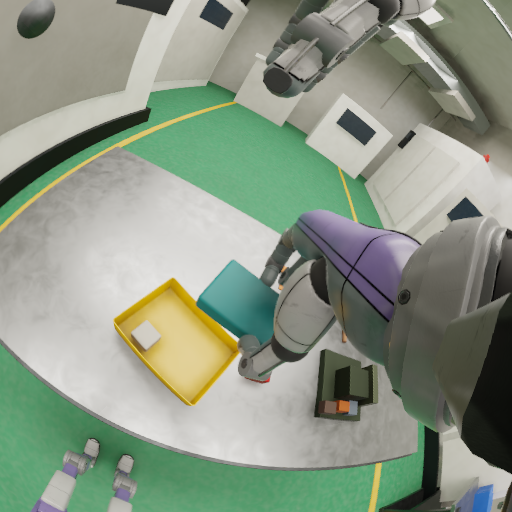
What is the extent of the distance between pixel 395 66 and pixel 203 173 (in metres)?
8.084

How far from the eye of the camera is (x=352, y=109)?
504.5cm

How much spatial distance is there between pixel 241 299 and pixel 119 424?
18.16 inches

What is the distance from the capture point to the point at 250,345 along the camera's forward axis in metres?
0.141

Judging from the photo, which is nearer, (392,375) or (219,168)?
(392,375)

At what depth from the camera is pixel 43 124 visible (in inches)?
40.45

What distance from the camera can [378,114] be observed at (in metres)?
6.061

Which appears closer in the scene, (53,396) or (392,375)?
(392,375)

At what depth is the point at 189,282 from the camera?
2.071 ft

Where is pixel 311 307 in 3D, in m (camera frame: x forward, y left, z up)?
(0.088, -0.023, -0.021)

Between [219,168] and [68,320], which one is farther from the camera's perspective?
[219,168]

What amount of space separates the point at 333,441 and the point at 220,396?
417 mm

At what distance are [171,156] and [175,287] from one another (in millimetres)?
2395

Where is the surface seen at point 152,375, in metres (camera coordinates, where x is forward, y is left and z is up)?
(0.429, 0.242, -0.279)

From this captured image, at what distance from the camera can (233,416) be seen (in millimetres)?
455

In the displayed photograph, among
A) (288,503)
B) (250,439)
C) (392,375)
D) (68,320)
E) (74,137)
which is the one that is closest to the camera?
(392,375)

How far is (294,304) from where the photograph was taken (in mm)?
92

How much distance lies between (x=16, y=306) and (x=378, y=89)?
30.388 ft

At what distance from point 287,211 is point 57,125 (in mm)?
2880

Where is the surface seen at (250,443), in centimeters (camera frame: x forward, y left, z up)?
(42.3, 1.4, -47.5)

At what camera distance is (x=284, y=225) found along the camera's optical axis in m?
2.658

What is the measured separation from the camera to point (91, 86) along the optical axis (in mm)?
1265

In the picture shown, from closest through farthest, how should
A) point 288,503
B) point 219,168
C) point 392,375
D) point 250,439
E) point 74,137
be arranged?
point 392,375 → point 250,439 → point 288,503 → point 74,137 → point 219,168
